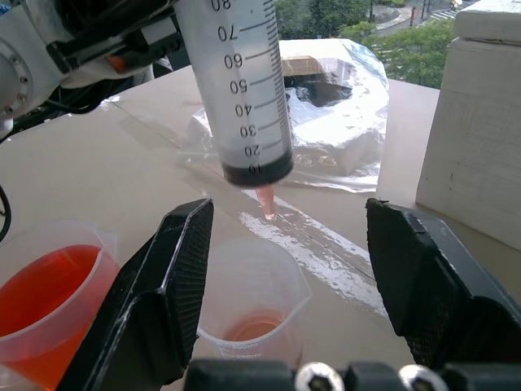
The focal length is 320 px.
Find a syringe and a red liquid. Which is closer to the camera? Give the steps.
Syringe: at (230, 36), depth ~ 14.8 cm
Red liquid: at (44, 284), depth ~ 23.2 cm
Comparison: 14.8 < 23.2
Closer to the camera: syringe
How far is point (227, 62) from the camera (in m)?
0.155
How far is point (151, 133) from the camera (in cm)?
48.6
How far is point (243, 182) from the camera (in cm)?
19.3
